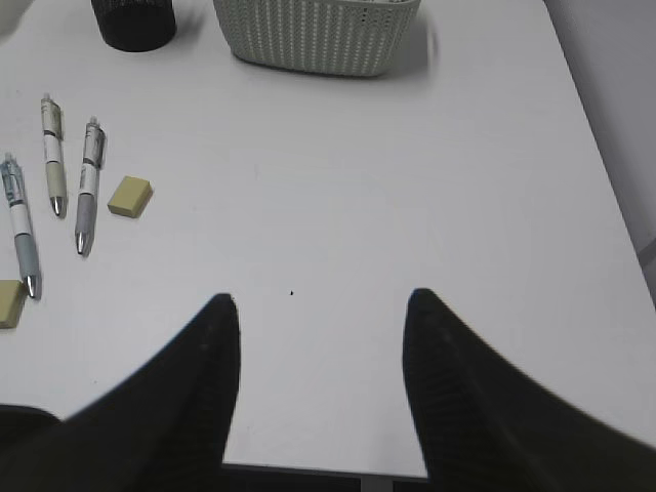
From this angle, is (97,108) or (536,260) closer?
(536,260)

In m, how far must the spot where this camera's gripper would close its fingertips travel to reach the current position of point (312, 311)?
0.235

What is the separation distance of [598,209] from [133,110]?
412mm

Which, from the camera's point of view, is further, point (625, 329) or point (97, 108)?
point (97, 108)

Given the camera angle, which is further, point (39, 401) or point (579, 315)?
point (579, 315)

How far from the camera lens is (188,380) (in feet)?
0.265

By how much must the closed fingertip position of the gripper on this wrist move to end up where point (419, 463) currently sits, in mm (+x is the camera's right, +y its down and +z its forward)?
(55, 115, 181)

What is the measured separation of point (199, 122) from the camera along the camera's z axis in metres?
0.453

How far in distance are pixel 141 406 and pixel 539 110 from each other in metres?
0.496

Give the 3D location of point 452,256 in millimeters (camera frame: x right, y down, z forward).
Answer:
(94, 23, 386)

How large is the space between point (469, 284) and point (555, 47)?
0.328 m

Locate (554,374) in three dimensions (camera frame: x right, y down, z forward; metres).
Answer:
(0.149, 0.098, 0.339)

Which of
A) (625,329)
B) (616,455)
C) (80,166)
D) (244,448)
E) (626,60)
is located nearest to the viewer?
(616,455)

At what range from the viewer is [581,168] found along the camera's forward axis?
1.471 feet

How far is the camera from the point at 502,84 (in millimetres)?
510

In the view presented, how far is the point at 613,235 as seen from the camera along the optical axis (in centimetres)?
40.9

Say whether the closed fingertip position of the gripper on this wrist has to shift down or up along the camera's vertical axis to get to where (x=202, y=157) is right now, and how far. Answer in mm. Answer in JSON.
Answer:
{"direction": "up", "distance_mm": 85}

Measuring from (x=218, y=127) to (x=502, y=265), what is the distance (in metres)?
0.268

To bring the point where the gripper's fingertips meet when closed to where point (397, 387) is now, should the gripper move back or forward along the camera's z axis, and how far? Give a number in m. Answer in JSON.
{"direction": "forward", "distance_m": 0.205}

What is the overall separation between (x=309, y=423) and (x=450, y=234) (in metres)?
0.181

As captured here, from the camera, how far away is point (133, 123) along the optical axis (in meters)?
0.447

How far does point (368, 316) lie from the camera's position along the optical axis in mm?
353

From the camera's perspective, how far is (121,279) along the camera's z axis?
1.174 feet

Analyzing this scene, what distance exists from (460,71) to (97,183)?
36.2 centimetres

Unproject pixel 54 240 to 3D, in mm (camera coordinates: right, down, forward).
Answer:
(-203, 10, 373)

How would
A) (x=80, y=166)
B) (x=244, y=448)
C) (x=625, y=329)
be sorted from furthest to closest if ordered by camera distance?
(x=80, y=166), (x=625, y=329), (x=244, y=448)

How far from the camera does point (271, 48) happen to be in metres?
0.477
